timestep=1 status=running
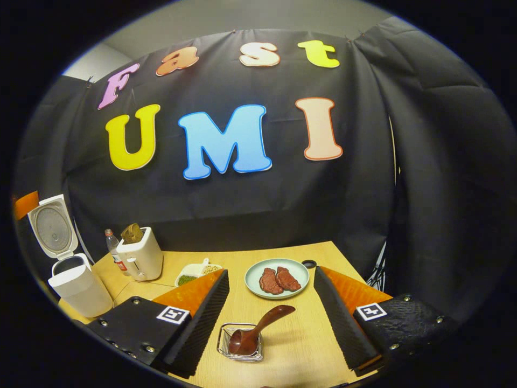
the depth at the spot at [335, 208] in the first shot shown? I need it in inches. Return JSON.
{"answer_in": 27.1}
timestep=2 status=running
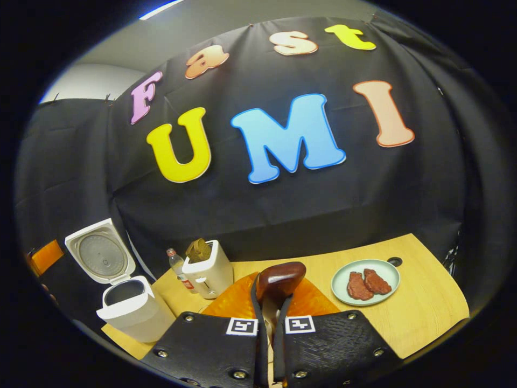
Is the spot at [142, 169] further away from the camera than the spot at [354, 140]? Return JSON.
{"answer": true}
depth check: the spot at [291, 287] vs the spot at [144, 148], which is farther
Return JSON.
{"answer": "spot at [144, 148]"}
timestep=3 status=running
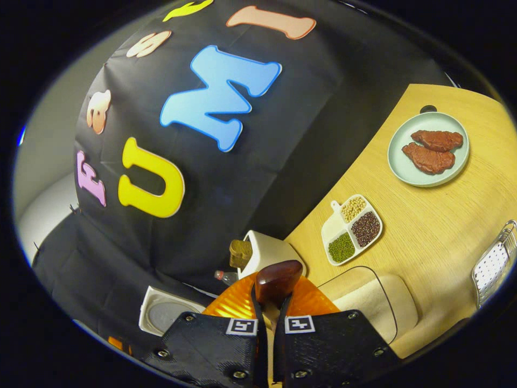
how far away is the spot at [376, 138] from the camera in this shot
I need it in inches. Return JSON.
{"answer_in": 16.2}
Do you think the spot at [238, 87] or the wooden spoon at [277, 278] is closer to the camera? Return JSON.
{"answer": "wooden spoon at [277, 278]"}
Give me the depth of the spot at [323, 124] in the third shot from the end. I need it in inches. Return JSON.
{"answer_in": 24.6}
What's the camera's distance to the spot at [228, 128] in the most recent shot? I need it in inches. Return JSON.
{"answer_in": 18.5}
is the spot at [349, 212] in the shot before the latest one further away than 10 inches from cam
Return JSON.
{"answer": true}
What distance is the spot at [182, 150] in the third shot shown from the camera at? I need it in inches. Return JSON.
{"answer_in": 20.3}
